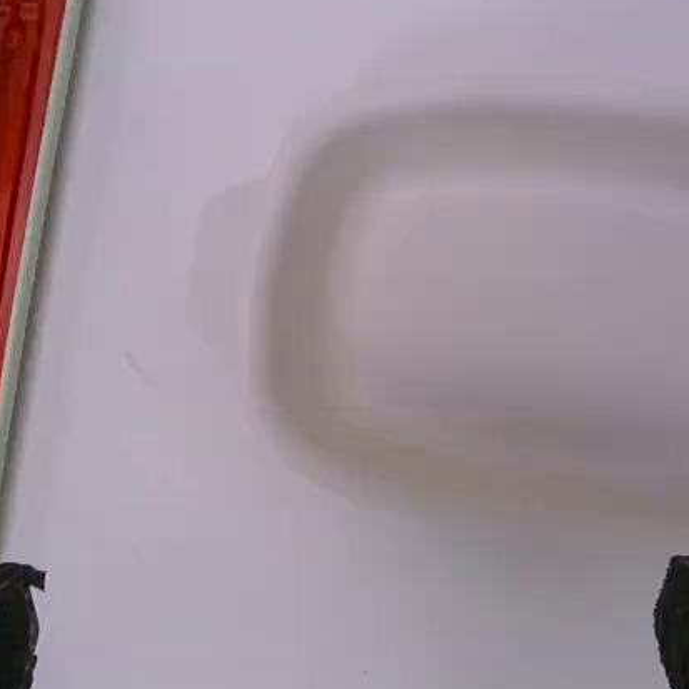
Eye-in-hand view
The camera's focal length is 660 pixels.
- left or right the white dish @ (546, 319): Right.
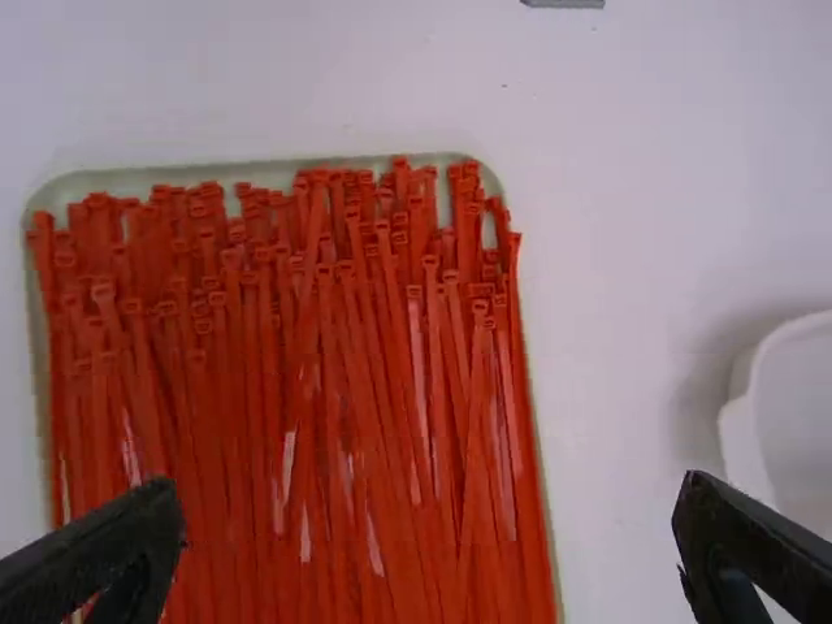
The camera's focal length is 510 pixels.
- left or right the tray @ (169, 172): Left.
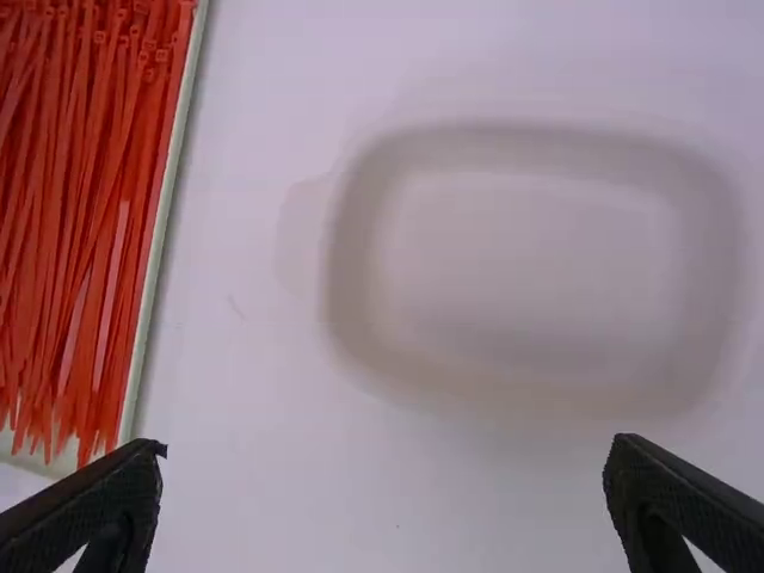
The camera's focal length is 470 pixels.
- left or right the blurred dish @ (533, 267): Right.
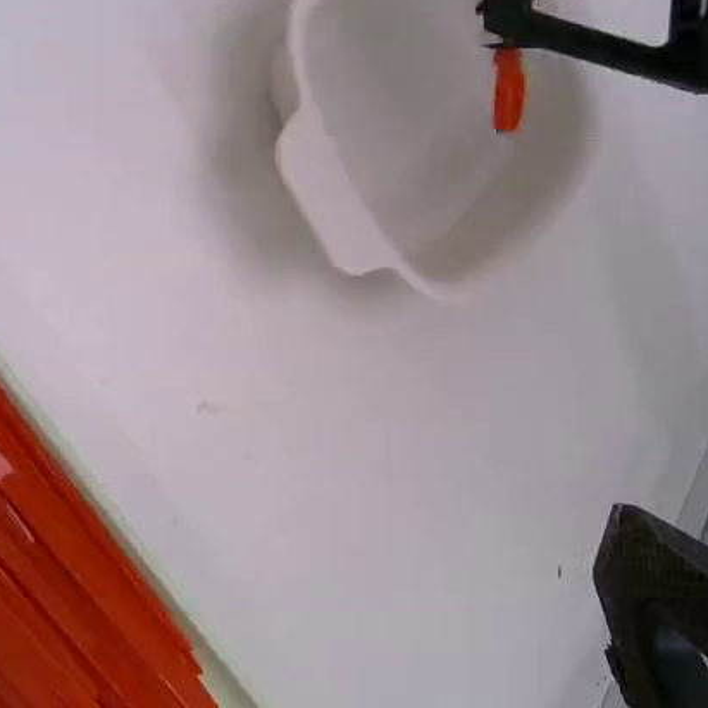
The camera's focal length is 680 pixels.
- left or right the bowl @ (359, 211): Right.
